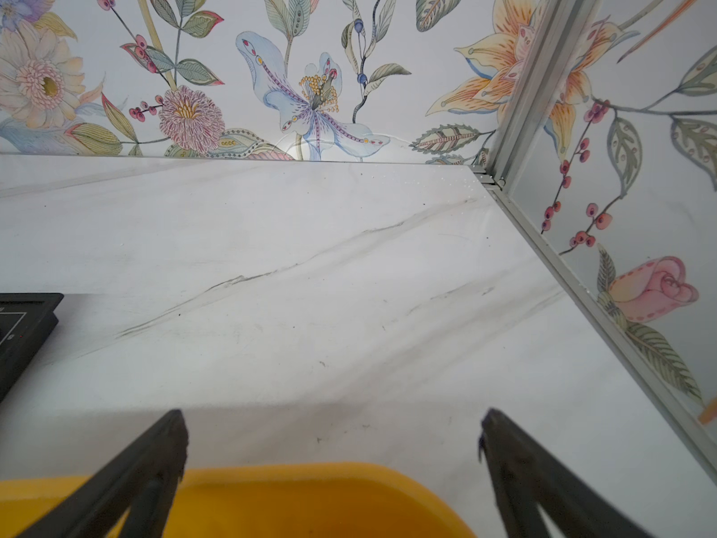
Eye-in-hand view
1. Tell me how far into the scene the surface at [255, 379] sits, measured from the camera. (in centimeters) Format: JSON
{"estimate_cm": 19}
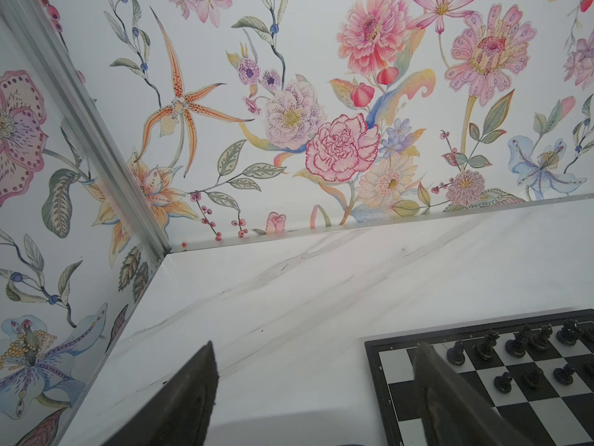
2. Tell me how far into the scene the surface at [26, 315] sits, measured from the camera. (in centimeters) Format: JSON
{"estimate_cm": 37}
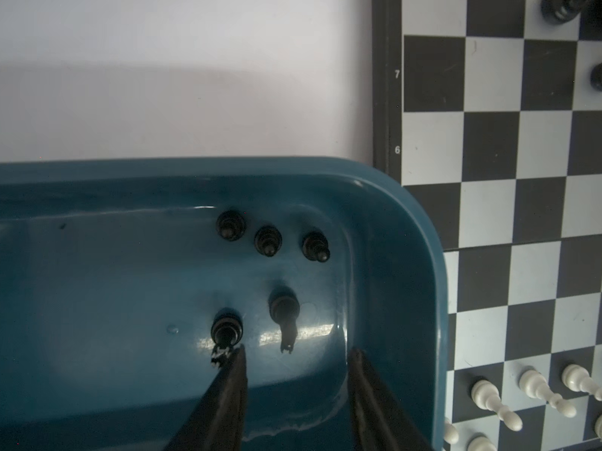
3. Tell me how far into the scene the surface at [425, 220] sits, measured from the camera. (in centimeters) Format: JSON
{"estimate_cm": 9}
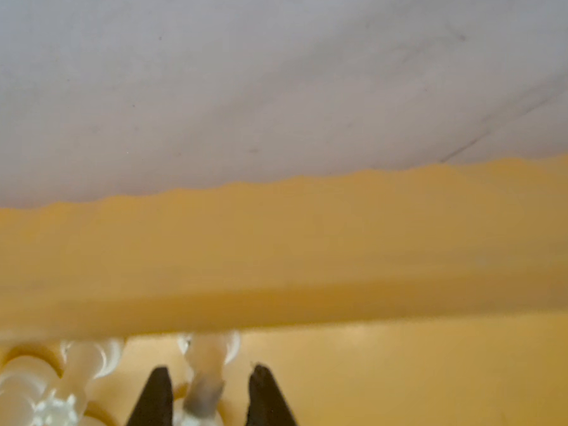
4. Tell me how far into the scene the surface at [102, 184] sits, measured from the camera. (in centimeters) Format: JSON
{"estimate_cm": 11}
